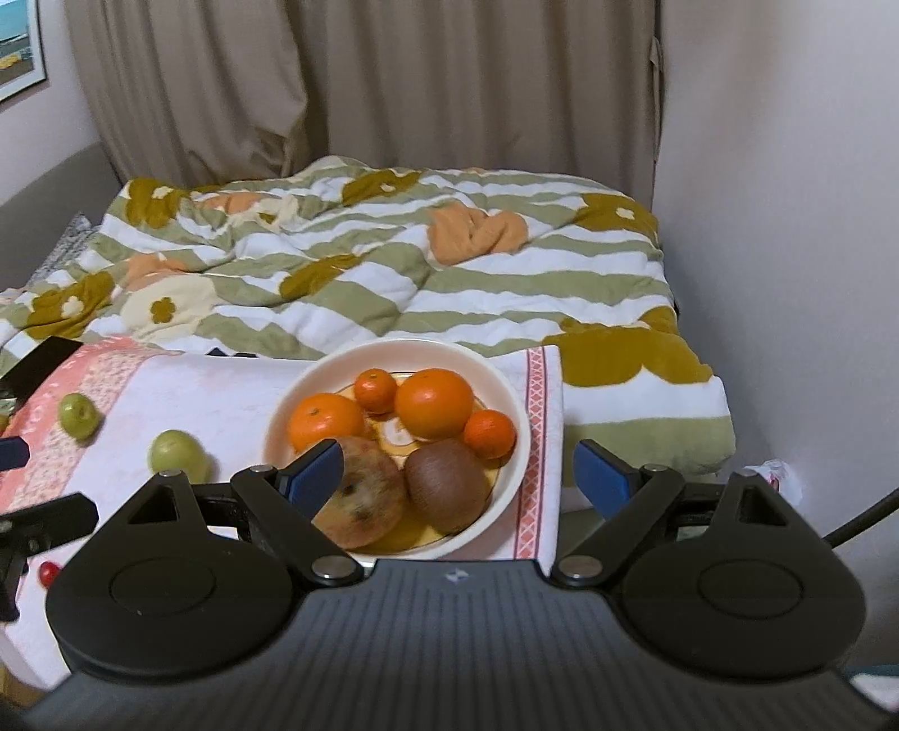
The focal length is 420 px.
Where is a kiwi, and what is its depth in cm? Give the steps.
Pixel: (448, 483)
Edges: (416, 506), (479, 462)
Apparent size = √((479 - 416)² + (506 - 462)²) = 77 px
True size ≈ 4.9 cm
Depth = focal length · true size / apparent size = 420 · 4.9 / 77 = 26.7 cm
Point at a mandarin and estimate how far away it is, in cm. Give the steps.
Pixel: (435, 402)
Edges: (394, 404), (473, 404)
Apparent size = 473 - 394 = 79 px
True size ≈ 5.8 cm
Depth = focal length · true size / apparent size = 420 · 5.8 / 79 = 30.8 cm
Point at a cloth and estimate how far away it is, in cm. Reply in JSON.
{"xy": [223, 402], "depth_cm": 36.5}
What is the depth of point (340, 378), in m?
0.356
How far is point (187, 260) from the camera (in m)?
0.908
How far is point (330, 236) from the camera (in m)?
0.949
